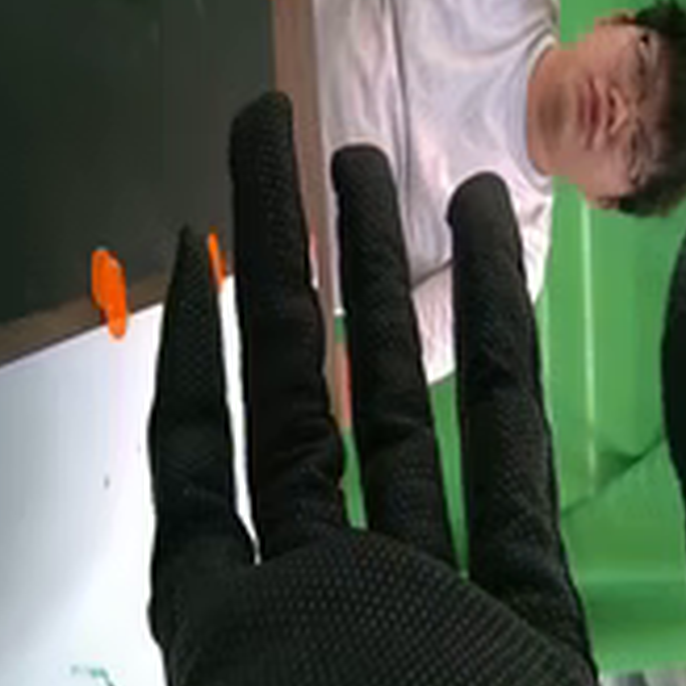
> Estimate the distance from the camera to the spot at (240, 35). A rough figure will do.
0.30 m
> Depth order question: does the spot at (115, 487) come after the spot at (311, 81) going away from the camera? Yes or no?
no
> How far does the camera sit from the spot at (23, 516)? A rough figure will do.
0.14 m
